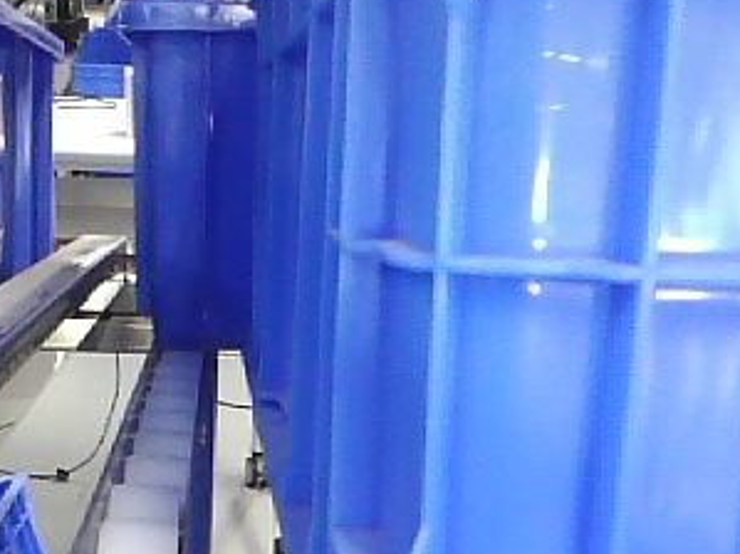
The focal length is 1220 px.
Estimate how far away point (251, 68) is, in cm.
59.5
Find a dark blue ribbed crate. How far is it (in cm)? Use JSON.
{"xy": [627, 345], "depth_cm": 19.5}
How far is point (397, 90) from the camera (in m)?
0.210
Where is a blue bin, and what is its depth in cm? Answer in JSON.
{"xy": [194, 48], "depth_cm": 59.6}
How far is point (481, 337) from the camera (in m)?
0.199
